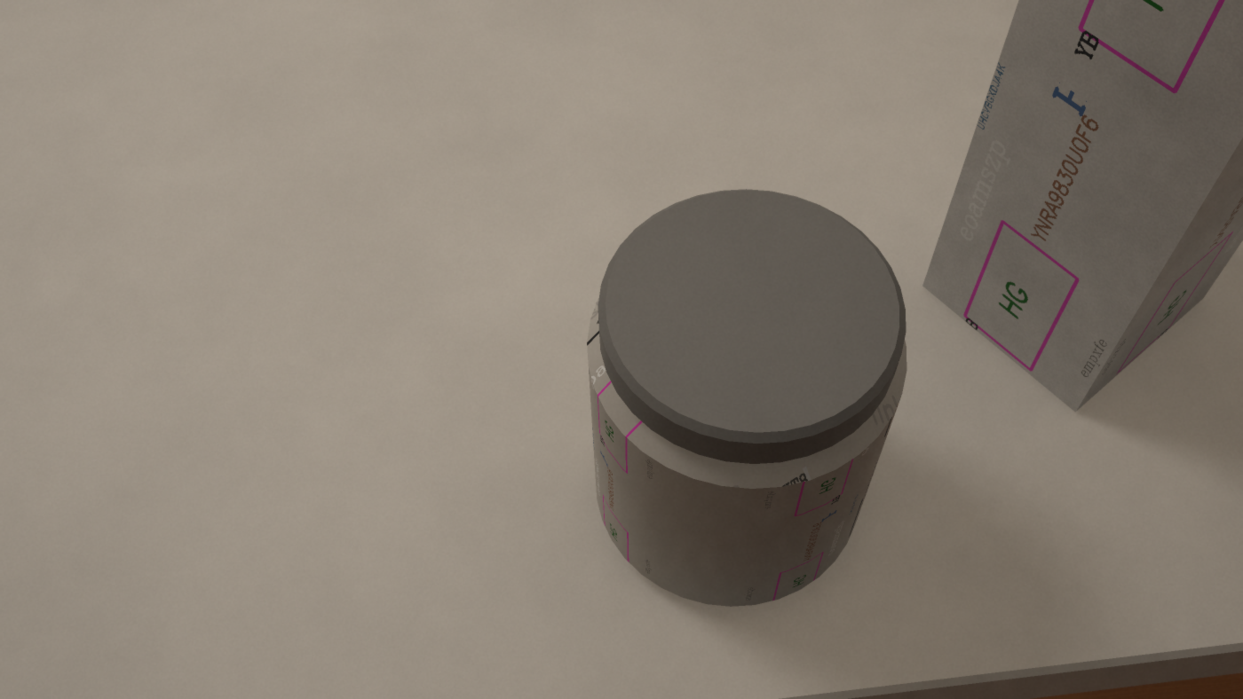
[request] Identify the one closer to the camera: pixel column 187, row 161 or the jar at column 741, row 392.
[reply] the jar at column 741, row 392
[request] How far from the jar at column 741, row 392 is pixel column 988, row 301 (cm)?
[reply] 16.1 centimeters
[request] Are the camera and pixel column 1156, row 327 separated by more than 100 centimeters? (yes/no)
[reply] no
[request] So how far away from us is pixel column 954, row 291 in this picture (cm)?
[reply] 44.5 centimeters
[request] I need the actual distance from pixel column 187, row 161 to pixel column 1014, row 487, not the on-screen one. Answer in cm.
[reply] 34.1 centimeters
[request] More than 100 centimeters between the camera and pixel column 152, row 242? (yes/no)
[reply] no
